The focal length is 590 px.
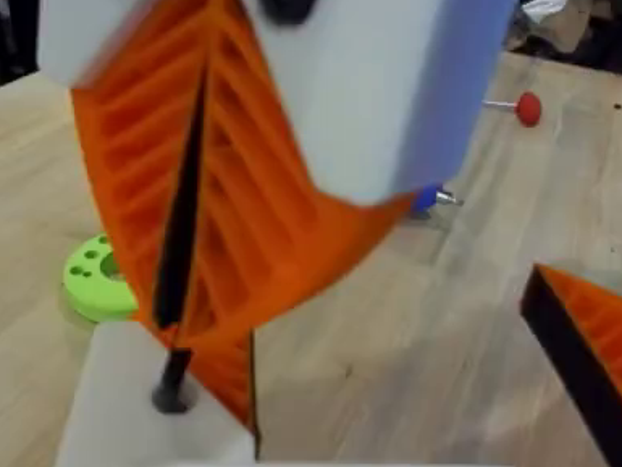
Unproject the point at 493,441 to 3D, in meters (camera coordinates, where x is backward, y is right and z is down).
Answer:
(-0.348, 0.105, 0.121)

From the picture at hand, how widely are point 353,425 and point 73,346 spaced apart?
184mm

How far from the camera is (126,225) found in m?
0.144

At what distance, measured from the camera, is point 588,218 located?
0.561 meters

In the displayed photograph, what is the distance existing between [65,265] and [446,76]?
39.4 centimetres

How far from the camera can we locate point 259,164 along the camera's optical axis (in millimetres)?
121

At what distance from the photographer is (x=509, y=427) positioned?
0.358 meters

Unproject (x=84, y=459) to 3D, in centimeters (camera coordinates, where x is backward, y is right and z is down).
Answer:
(-10.8, -4.3, 4.3)

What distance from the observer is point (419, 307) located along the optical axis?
436mm

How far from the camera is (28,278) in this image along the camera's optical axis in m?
0.415

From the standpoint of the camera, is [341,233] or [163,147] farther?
[163,147]

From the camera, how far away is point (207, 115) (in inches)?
4.93

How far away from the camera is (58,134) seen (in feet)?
1.958

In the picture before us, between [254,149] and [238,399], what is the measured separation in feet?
0.184

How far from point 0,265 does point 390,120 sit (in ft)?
1.347

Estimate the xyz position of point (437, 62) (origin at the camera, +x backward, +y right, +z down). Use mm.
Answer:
(-97, 20, -27)

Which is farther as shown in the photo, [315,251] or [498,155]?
[498,155]

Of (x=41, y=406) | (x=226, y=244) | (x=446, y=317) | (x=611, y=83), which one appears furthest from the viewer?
(x=611, y=83)

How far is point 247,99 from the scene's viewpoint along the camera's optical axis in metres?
0.117

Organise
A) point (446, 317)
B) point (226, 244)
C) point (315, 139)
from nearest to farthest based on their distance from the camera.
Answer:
point (315, 139)
point (226, 244)
point (446, 317)

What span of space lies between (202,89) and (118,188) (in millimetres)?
36

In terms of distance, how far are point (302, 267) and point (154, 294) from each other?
0.044 meters

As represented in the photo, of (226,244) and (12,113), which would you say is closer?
(226,244)
